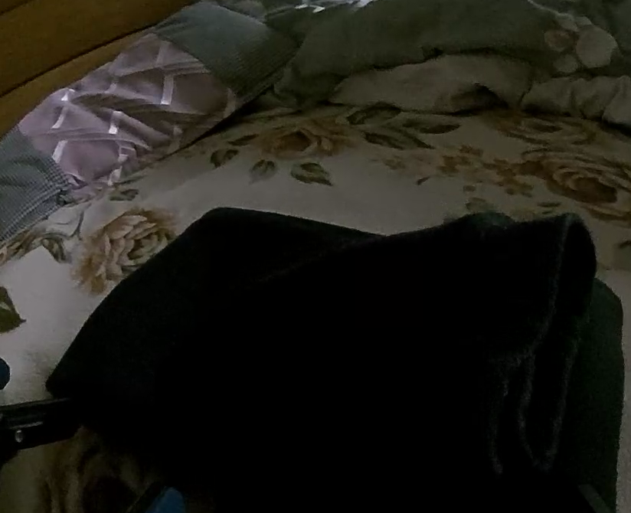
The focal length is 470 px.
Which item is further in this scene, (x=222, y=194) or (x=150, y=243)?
(x=222, y=194)

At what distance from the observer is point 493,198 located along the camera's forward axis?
37.7 centimetres

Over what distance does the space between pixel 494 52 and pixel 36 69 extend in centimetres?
85.3

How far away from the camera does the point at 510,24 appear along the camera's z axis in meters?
0.52

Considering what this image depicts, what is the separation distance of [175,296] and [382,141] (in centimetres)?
37.6

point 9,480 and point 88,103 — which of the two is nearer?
point 9,480

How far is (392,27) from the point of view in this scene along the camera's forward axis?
24.23 inches

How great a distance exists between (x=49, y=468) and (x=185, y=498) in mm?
106

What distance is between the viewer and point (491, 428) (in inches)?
4.45

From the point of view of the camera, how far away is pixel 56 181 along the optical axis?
2.061ft

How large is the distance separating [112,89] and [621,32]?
0.79 metres

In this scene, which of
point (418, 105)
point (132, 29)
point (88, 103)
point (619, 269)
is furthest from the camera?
point (132, 29)

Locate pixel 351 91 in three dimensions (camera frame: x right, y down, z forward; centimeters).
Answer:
(4.8, -25.4, 69.0)

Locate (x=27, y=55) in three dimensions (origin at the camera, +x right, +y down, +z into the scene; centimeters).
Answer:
(-59.7, -45.0, 78.7)

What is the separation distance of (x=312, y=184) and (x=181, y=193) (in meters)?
0.17

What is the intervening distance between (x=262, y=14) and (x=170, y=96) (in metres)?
0.25

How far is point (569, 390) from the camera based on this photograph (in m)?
0.13

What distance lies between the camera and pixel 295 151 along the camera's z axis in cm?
57.5

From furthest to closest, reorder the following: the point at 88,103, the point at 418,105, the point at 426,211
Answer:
1. the point at 88,103
2. the point at 418,105
3. the point at 426,211

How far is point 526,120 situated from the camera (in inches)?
21.14

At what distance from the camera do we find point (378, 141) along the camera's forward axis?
54.4cm

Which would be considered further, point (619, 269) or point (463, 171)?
point (463, 171)

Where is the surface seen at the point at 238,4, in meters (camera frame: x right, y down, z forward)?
(-0.167, -0.527, 0.867)
